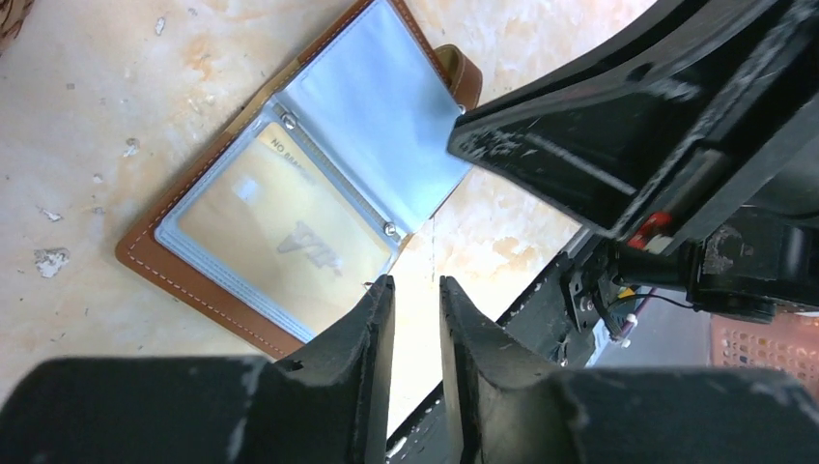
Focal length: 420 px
(1) Which way is the gold card at (280,227), left or right of the gripper jaws?
Solution: left
(2) how far in front of the tool tip is the gold card at (280,227), along the approach
Give it in centimetres.
Solution: 2.8 centimetres
